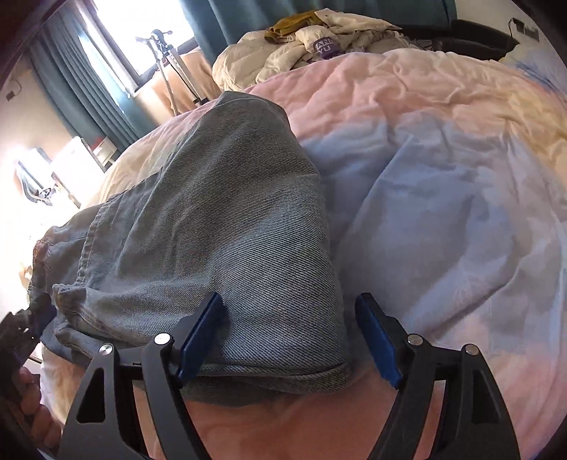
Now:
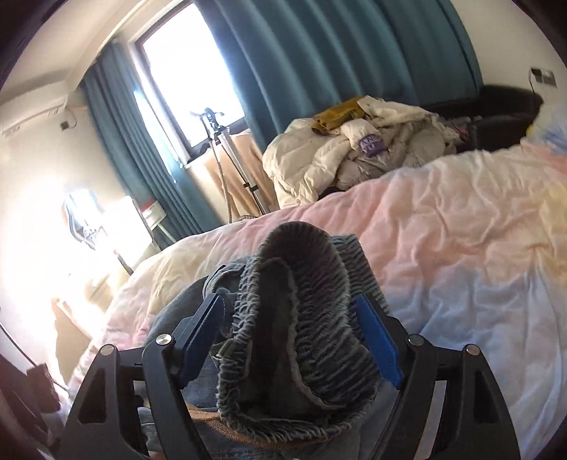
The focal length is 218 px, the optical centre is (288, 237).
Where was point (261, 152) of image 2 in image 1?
[211, 66]
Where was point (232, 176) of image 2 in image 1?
[182, 94]
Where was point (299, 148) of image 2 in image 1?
[251, 54]
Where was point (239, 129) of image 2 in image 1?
[188, 48]
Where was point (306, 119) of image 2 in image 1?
[259, 31]
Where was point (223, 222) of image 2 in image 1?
hidden
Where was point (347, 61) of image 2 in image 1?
out of view
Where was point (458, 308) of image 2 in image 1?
[432, 141]
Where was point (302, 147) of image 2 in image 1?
[254, 53]
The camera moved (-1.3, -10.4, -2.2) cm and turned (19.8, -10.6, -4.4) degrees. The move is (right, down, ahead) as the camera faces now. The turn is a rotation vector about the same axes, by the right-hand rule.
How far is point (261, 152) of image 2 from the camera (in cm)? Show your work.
Match in image 1: (211, 66)
Lens distortion: too large to triangulate
Estimated depth: about 132.7 cm
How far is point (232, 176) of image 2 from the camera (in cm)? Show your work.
Match in image 1: (182, 94)
Lens distortion: too large to triangulate
Estimated depth: about 136.6 cm
